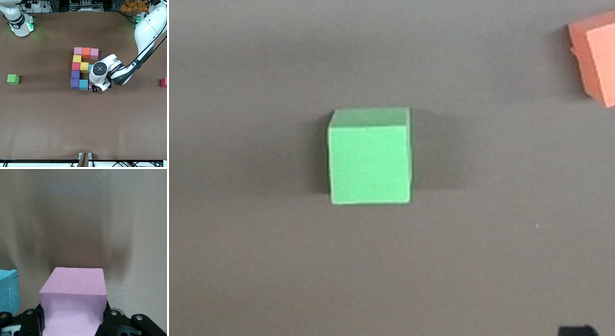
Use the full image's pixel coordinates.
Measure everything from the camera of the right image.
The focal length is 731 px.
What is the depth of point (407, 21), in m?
0.581
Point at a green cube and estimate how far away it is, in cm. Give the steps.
Position in the image: (369, 153)
Endpoints: (328, 157), (410, 157)
Apparent size = 410 - 328 = 82 px
Actual size ≈ 6.1 cm
Depth = focal length × actual size / apparent size = 731 × 6.1 / 82 = 54.4 cm
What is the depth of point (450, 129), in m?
0.595
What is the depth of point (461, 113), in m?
0.593
